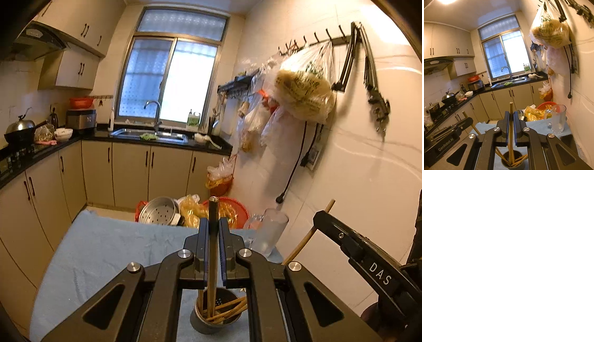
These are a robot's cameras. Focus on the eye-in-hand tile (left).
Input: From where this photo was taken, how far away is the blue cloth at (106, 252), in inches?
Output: The blue cloth at (106, 252) sits about 13.3 inches away.
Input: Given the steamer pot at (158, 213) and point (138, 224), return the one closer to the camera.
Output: The closer one is point (138, 224).
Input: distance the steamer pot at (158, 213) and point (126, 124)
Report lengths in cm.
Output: I get 132.6 centimeters.
